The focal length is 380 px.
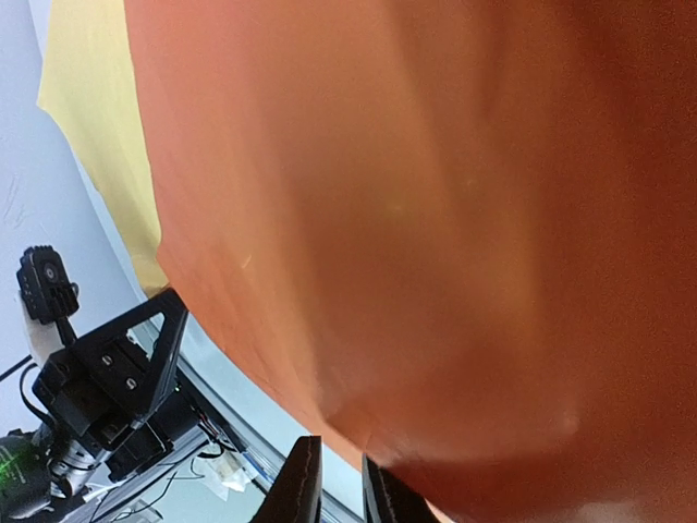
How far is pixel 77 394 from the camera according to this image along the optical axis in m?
0.179

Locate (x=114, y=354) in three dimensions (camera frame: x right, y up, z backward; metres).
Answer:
(-0.143, -0.059, -0.204)

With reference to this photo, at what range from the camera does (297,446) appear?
8.5cm

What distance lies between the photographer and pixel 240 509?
30.41 inches

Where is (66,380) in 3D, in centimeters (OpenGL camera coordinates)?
(-16.3, -7.1, -17.5)

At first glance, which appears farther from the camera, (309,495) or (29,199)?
(29,199)

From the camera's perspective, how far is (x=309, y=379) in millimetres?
111

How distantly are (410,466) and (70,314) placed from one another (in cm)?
24.8

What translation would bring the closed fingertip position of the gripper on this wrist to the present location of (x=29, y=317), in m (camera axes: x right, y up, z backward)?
(-0.214, 0.013, -0.100)

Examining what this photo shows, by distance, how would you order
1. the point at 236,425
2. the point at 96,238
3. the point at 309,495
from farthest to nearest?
the point at 96,238 → the point at 236,425 → the point at 309,495

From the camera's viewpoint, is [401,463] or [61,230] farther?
[61,230]

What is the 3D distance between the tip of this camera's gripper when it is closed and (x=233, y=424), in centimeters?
31.1

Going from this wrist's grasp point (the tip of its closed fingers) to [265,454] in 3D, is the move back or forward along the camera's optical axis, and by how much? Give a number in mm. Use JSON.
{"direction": "forward", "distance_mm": 225}

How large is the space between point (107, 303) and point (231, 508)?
606mm

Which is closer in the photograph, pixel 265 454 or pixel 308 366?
pixel 308 366

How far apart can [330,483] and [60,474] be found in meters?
0.206

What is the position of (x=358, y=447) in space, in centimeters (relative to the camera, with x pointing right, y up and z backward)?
(0.5, -5.5, -10.2)

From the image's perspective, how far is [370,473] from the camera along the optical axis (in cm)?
7.5

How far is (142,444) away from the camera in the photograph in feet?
1.202

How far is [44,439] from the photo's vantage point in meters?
0.193

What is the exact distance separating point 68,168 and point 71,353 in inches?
14.31

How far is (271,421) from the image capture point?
255 mm

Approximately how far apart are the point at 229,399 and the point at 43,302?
21.1cm

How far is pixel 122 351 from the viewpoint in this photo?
20.9cm

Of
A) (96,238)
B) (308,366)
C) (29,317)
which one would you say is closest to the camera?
(308,366)

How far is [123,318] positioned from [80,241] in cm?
35.6

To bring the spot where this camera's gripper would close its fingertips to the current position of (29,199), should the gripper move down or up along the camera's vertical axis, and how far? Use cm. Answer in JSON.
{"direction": "up", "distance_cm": 13.6}
